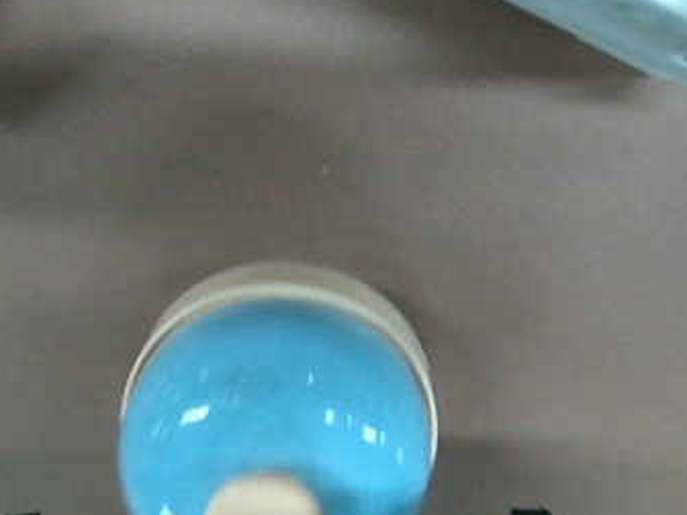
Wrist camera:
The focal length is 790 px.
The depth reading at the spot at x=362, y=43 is 14.3 centimetres.
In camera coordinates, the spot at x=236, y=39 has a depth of 14.3 centimetres.
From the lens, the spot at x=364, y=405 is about 13.5 centimetres away.
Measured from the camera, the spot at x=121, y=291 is 15.8 centimetres away.
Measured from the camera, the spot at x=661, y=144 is 14.8 centimetres away.
